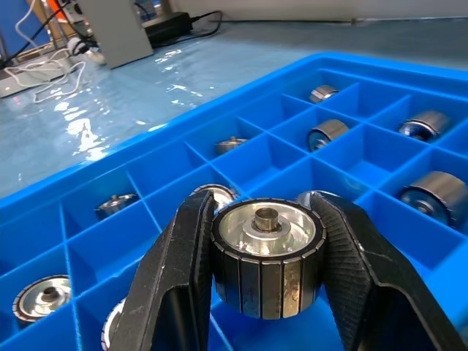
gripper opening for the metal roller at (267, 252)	0.03 m.
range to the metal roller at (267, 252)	0.07 m.
